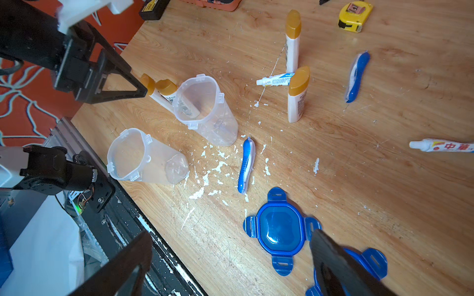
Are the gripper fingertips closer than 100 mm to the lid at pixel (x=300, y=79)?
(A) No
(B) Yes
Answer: A
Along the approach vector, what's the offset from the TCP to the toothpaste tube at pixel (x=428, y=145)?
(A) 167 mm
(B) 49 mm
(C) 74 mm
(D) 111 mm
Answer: A
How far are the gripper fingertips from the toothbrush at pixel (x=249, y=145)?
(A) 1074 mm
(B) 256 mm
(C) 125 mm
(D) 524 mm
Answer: B
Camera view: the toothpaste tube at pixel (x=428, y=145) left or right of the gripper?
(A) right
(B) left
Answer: A
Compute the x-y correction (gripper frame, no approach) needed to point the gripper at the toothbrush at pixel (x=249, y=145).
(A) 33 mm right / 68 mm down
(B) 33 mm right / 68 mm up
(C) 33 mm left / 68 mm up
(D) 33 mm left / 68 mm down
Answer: A
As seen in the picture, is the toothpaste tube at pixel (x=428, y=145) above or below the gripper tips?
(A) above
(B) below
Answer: A
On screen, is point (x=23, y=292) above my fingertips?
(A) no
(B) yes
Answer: A
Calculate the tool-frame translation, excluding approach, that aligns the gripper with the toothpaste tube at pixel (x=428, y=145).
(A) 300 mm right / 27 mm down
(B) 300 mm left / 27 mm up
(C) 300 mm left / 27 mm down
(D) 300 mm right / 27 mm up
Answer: A
